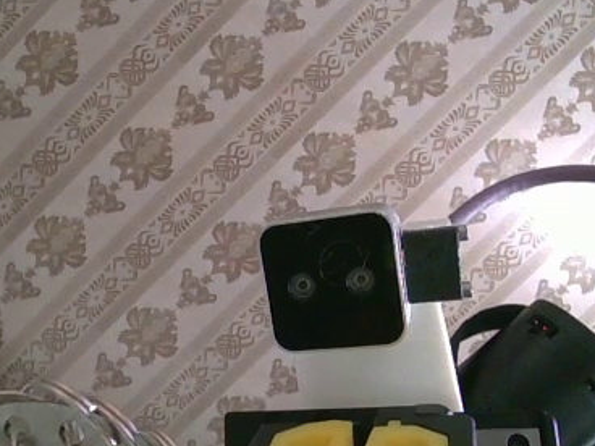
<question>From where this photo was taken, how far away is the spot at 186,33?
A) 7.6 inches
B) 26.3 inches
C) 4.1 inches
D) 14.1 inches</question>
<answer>B</answer>
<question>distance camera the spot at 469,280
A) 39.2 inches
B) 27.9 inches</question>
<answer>B</answer>
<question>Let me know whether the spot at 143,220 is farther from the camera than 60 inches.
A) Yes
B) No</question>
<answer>B</answer>
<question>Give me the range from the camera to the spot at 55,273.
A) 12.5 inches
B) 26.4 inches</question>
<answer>B</answer>
